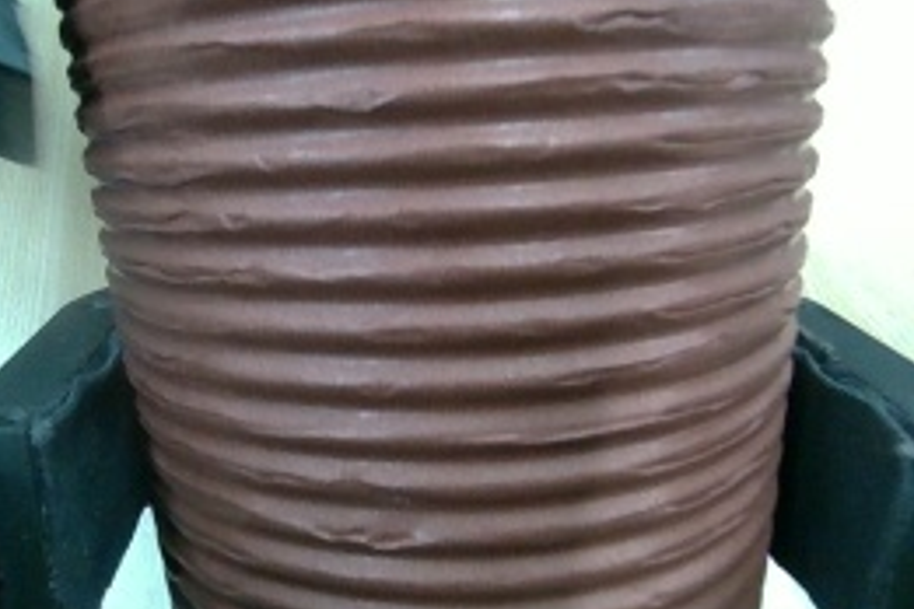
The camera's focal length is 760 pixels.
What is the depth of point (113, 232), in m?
0.068
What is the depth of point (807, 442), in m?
0.076
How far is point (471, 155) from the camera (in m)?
0.050
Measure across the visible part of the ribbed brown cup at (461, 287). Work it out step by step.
Physical span ~ 6.0 cm
Opposite edges: (113, 287), (796, 287)
Apparent span = 796 - 113 = 683 px
